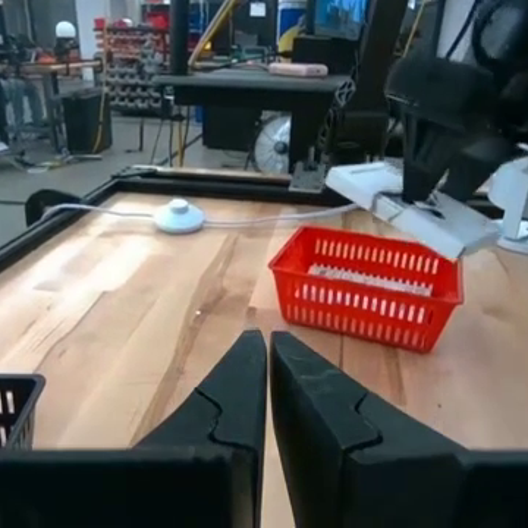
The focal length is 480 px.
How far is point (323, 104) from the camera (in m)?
1.00
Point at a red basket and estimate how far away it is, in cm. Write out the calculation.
Pixel: (387, 316)
Edges: (270, 264), (454, 306)
Span in pixels = sqrt((454 - 270)**2 + (306 - 264)**2) = 189 px
Real span ~ 15.7 cm
Depth = focal length * real span / span in pixels = 480 * 15.7 / 189 = 39.9 cm
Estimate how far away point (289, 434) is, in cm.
8.3
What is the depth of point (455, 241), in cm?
33.1
